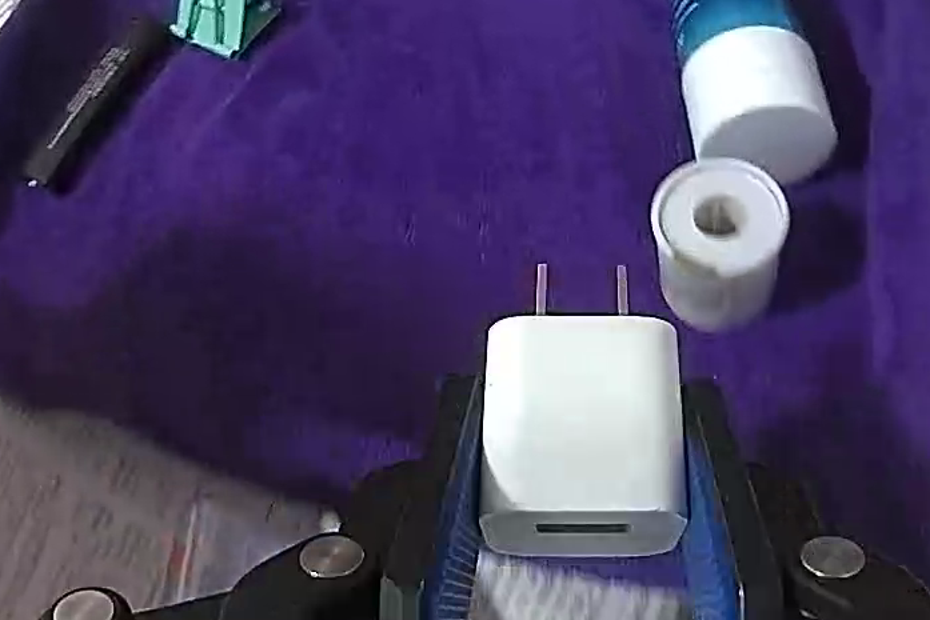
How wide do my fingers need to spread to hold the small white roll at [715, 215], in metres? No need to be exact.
0.03 metres.
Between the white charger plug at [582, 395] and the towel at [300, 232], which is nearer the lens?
The white charger plug.
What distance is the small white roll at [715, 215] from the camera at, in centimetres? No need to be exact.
18 centimetres.
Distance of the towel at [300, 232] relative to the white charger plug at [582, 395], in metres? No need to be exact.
0.14 metres.
